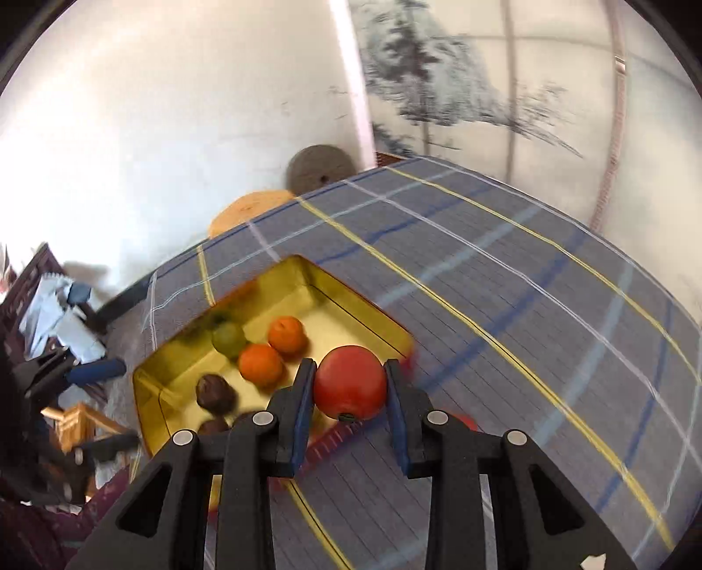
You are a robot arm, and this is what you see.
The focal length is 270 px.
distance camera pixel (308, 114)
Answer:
136.3 centimetres
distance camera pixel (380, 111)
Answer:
133.5 centimetres
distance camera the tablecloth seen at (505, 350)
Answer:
22.3 centimetres
